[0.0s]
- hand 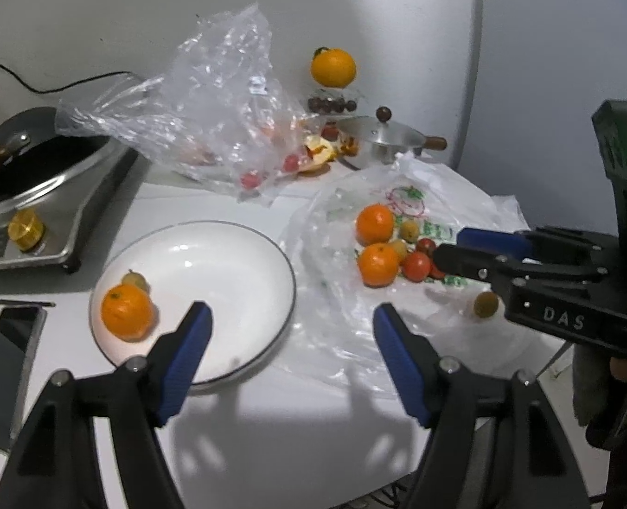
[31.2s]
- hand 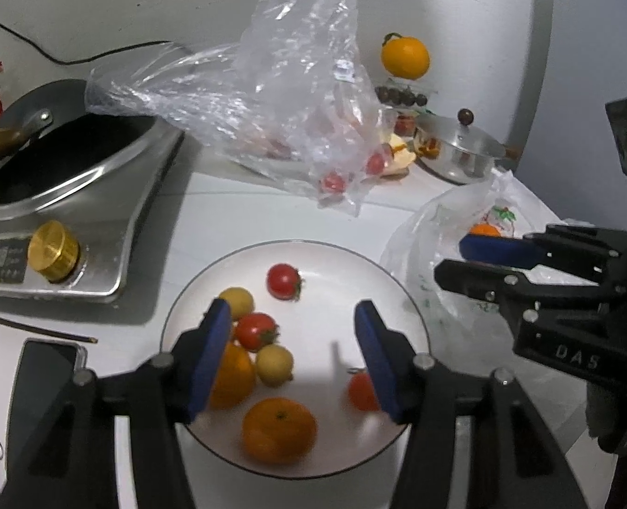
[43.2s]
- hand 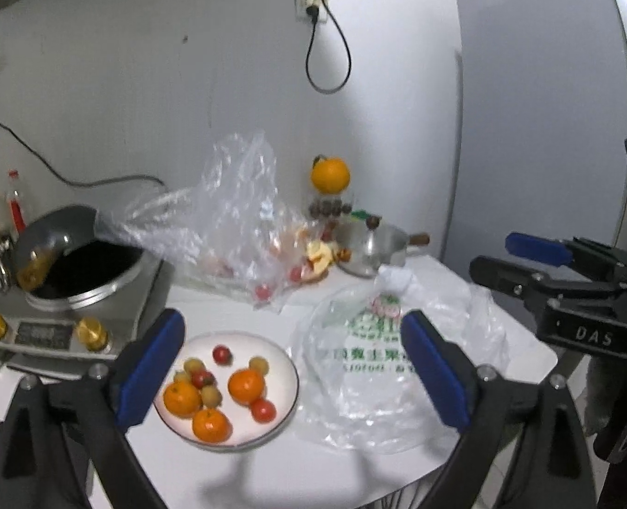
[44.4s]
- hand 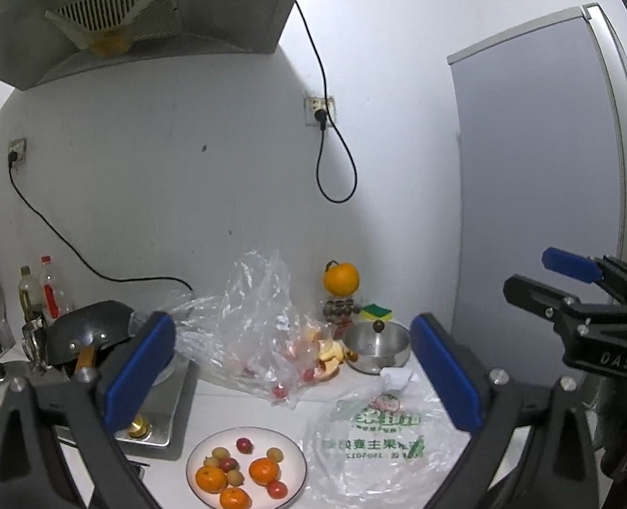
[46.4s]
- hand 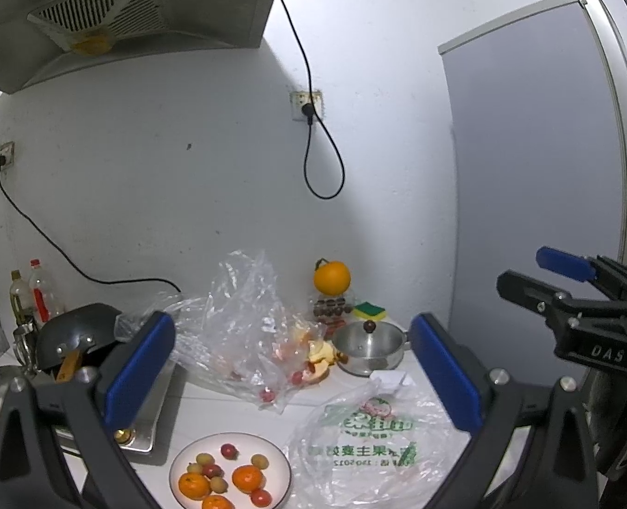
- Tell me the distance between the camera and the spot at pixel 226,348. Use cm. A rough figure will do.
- 48 centimetres
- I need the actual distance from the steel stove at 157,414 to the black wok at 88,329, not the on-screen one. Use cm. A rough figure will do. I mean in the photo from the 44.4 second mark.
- 26 centimetres
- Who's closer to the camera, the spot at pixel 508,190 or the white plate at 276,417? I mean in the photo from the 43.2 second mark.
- the white plate at 276,417
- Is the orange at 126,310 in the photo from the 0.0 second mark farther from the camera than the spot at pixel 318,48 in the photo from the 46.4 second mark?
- nope
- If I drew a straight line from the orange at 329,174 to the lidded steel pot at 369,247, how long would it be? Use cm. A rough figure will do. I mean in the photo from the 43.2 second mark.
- 21 centimetres
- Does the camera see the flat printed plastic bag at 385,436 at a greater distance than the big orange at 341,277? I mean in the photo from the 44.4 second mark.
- nope
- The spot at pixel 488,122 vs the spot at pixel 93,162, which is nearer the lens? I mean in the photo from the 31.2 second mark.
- the spot at pixel 93,162
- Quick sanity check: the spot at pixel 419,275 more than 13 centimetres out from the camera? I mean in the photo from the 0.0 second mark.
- yep
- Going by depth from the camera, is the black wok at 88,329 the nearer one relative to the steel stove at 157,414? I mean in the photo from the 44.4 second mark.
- nope
